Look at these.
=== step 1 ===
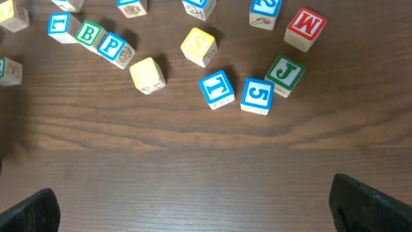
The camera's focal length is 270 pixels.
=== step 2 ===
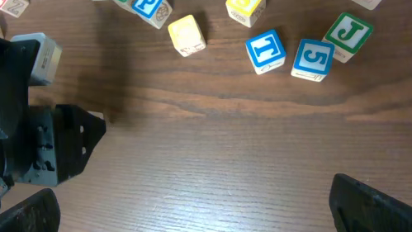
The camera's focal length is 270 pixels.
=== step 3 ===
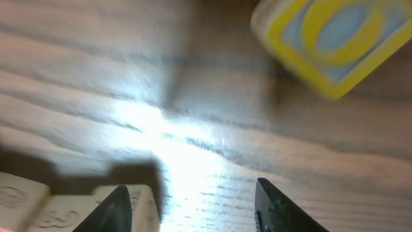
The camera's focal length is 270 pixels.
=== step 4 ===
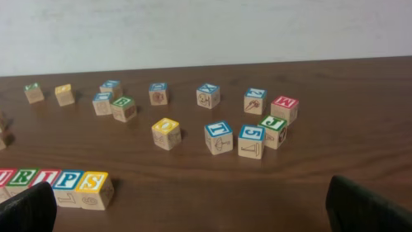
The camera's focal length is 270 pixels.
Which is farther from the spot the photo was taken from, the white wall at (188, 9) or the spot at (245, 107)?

the white wall at (188, 9)

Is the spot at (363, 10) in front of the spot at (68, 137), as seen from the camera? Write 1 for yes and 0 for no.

0

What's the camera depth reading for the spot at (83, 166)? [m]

0.360 m

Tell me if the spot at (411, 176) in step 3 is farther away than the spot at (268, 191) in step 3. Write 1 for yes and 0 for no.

1

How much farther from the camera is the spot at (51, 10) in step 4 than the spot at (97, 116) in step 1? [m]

0.230 m

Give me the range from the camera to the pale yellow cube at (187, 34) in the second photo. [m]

0.279 m

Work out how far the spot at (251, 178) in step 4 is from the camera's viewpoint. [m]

0.328 m

